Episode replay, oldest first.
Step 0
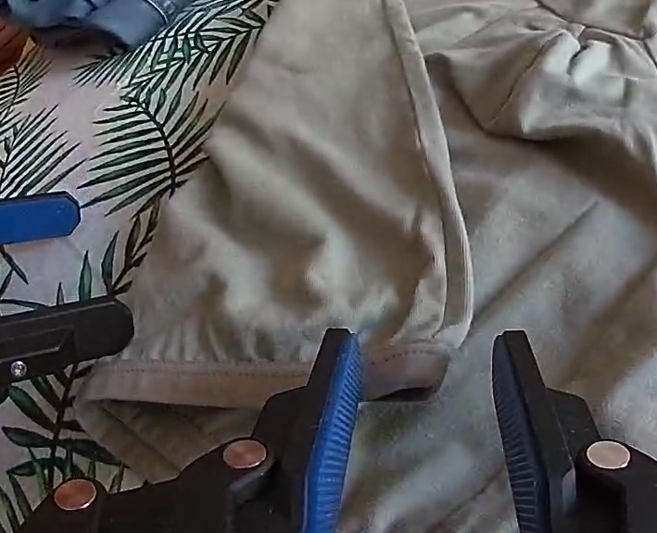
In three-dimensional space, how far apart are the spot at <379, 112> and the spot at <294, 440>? It comes to 0.110 m.
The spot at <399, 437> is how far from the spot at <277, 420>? Somewhere around 0.033 m.
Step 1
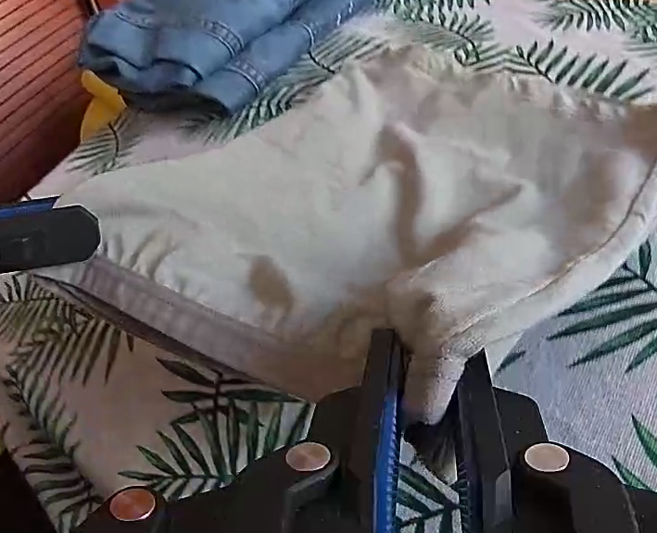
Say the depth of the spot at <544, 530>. Roughly 0.069 m.
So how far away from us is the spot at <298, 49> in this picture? The spot at <298, 49> sits about 0.456 m away.
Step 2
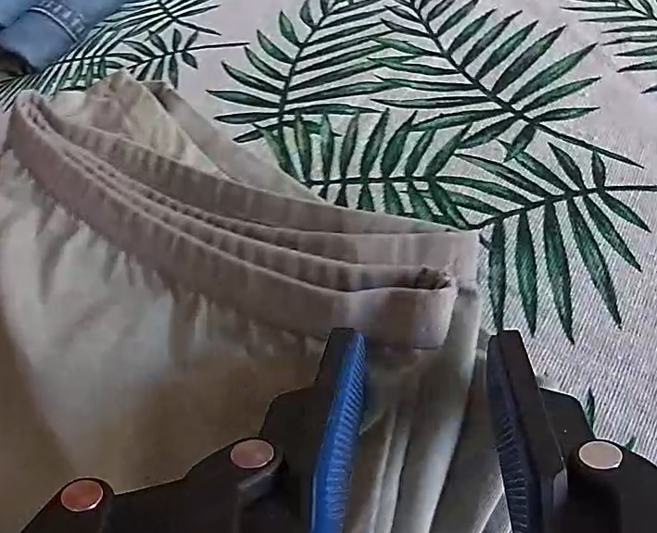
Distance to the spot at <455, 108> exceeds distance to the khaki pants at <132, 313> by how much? It's 0.053 m deeper.
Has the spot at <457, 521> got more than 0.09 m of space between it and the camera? Yes.
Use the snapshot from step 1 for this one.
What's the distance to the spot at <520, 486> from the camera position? Estimated at 0.076 m.
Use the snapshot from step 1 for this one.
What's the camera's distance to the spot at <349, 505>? 0.076 m or so.
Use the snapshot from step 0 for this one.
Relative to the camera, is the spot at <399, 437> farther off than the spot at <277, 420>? Yes.
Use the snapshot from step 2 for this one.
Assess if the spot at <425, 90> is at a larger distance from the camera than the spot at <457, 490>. Yes.
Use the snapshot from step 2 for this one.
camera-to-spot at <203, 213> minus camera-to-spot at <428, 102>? Looks like -0.049 m.
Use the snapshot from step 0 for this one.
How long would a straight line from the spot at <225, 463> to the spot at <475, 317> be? That's roughly 0.069 m.
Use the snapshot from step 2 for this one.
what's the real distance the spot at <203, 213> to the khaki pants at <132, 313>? I get 0.034 m.
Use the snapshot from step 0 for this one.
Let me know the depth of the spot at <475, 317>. 0.129 m from the camera.
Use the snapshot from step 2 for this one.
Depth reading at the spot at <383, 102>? 0.220 m.
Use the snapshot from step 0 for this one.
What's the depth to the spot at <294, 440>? Approximately 0.089 m.
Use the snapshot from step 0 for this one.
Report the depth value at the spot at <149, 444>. Looks like 0.127 m.
